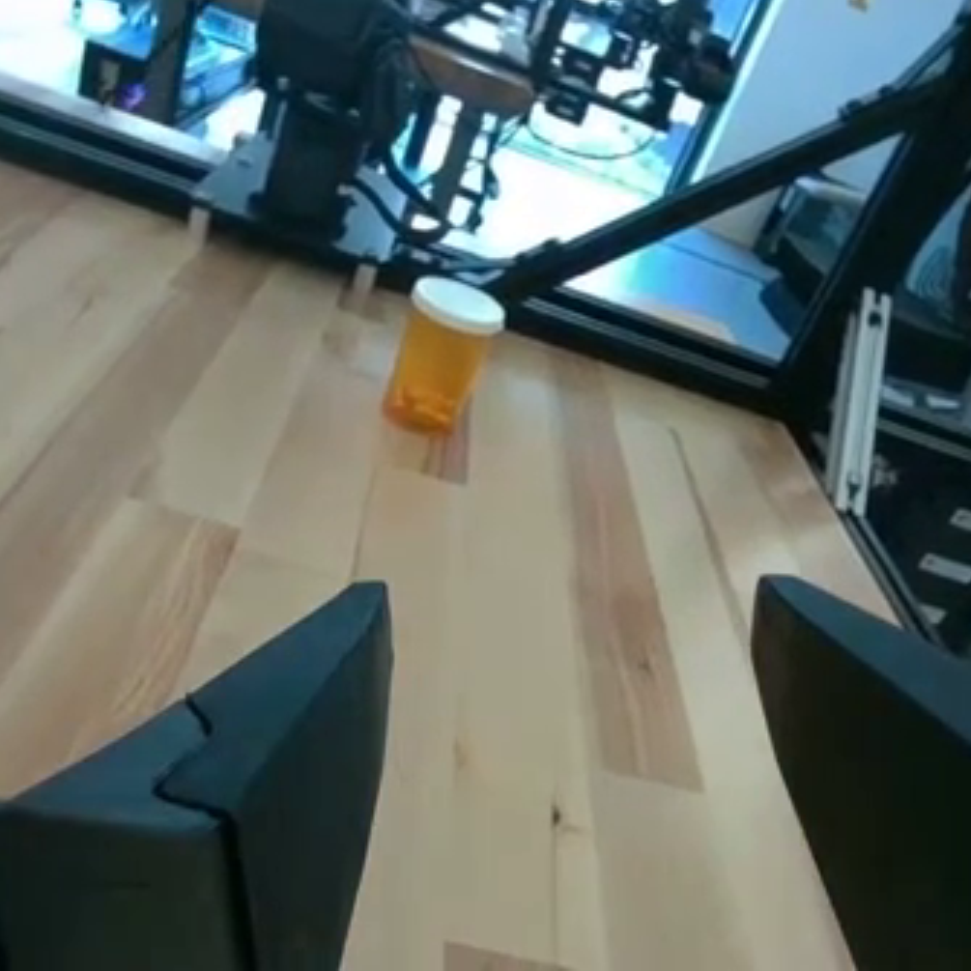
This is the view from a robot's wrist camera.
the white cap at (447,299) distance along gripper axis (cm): 34.7
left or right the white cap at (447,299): left
